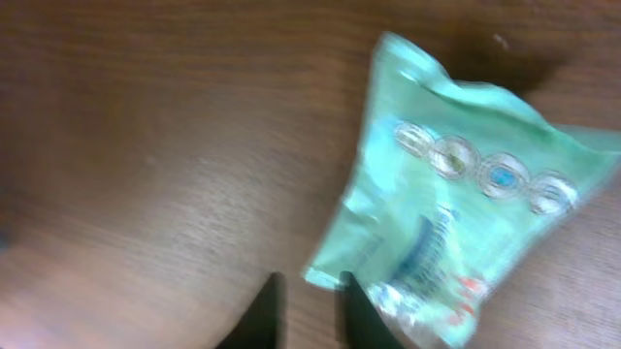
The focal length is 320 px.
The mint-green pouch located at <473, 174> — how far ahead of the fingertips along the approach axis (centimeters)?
4.3 cm.
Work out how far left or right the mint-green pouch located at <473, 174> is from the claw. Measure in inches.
2.6 in right.
